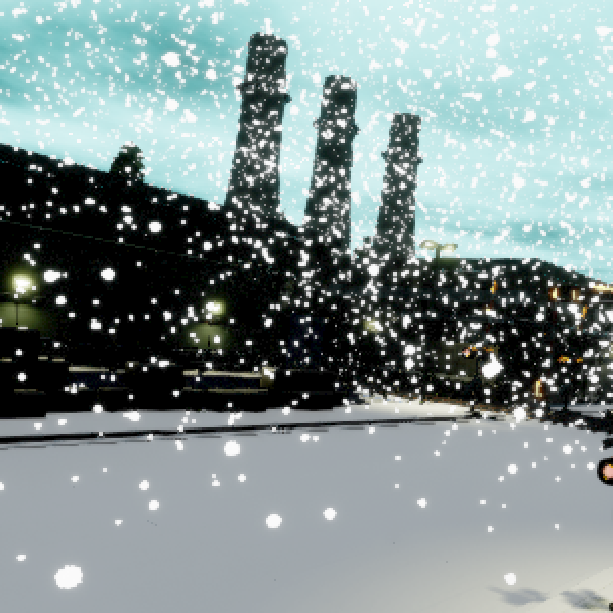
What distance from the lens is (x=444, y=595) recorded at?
9486 mm

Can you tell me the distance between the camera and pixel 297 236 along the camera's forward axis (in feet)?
144

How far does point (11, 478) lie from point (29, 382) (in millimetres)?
8367

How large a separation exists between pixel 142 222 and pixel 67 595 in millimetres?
30124

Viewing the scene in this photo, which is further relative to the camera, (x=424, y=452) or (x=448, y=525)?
(x=424, y=452)

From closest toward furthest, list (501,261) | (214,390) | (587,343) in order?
1. (214,390)
2. (501,261)
3. (587,343)

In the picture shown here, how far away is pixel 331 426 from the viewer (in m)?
27.2

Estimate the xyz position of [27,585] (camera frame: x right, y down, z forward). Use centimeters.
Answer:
(-373, 390, 948)

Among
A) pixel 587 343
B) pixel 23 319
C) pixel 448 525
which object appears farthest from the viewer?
pixel 587 343

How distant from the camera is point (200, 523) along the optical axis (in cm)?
1276

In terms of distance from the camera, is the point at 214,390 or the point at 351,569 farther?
the point at 214,390

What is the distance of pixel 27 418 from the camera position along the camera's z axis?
877 inches

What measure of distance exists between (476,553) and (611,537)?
3888 mm

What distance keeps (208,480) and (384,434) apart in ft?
38.4

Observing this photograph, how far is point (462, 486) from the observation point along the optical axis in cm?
1737

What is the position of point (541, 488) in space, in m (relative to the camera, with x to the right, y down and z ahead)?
(6.95, 5.41, 17.74)

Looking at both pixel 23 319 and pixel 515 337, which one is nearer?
pixel 23 319

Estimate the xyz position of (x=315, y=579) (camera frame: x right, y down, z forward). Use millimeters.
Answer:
(192, 4330, 10001)

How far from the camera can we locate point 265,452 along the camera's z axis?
20.6 metres

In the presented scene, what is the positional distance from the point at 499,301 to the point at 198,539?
4051 centimetres

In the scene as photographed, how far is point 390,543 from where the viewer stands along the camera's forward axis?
12.0 meters

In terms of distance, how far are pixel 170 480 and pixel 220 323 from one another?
622 inches

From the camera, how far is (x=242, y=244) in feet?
139
